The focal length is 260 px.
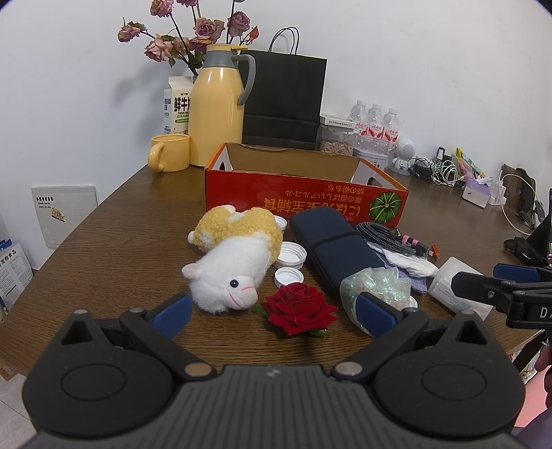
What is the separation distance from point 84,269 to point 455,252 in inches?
21.96

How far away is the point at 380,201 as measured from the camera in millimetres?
389

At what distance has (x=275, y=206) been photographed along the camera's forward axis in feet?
1.254

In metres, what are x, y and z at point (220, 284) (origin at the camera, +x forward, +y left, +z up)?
(0.201, 0.043, -0.043)

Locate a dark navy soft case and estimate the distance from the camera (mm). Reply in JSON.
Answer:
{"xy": [333, 247], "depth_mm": 279}

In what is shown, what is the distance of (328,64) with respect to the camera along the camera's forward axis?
71.4cm

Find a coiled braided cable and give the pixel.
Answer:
[386, 238]

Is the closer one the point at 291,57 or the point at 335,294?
the point at 335,294

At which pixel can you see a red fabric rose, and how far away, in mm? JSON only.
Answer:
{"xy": [298, 309], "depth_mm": 197}

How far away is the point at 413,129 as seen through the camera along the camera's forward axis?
83.4 cm

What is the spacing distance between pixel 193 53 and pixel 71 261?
0.642 meters

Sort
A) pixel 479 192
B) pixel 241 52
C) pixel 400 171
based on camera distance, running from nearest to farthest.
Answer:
pixel 241 52 < pixel 479 192 < pixel 400 171

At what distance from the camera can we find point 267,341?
20.0 cm

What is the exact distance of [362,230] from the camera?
12.81 inches

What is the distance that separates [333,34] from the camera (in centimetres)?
65.8

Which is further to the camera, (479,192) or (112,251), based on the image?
(479,192)

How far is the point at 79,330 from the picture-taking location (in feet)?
0.233

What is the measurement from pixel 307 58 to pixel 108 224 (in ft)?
2.144

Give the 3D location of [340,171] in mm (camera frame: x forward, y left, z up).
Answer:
(591, -158, 142)

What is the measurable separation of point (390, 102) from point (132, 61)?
0.924 m
